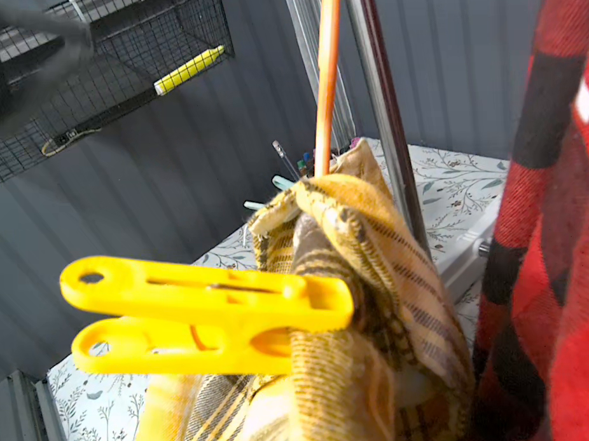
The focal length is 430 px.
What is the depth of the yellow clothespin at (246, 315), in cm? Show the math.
Actual size ≈ 4.3 cm
Edge pixels: (117, 315), (351, 316)
Size in pixels = √((351 - 117)² + (316 - 315)²) = 234 px
Distance from the camera = focal length · actual size / size in pixels = 430 · 4.3 / 234 = 7.9 cm
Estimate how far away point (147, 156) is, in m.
0.72
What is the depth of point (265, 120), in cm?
82.7
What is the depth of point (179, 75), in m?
0.57
